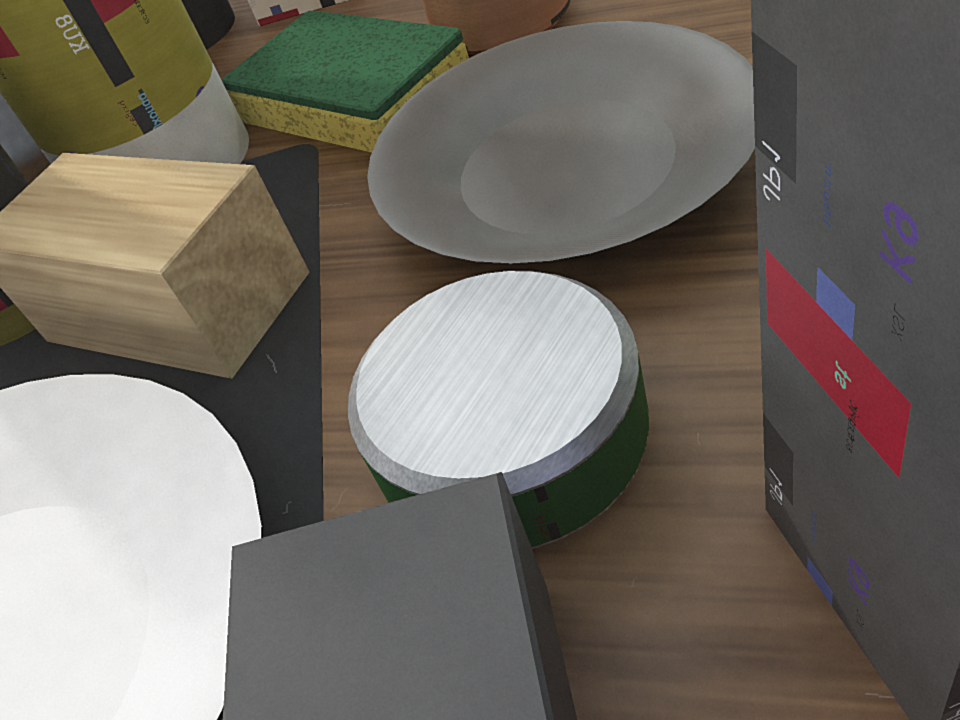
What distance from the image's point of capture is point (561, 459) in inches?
8.97

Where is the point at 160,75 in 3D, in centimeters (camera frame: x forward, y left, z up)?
(38.1, 13.5, 12.1)

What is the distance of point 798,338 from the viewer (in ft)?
0.57

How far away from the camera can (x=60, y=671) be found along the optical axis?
0.26m

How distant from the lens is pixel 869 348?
146 mm

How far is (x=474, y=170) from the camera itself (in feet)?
1.23

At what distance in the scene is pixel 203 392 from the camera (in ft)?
1.07

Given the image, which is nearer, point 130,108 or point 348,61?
point 130,108

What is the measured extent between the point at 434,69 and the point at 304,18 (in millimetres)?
99

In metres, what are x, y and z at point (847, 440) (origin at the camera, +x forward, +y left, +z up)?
(0.170, -0.069, -0.015)

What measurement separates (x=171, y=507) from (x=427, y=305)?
0.10m

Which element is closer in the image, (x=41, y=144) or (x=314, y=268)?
(x=314, y=268)

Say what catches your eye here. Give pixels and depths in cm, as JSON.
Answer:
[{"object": "sponge", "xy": [340, 75], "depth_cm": 41.1}, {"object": "plate", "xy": [565, 142], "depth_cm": 37.1}]

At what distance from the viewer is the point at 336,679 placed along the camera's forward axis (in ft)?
0.58

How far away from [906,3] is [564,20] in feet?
1.21

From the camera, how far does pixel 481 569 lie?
18.5 centimetres

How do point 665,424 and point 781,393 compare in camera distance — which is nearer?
point 781,393

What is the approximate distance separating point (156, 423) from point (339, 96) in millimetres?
177
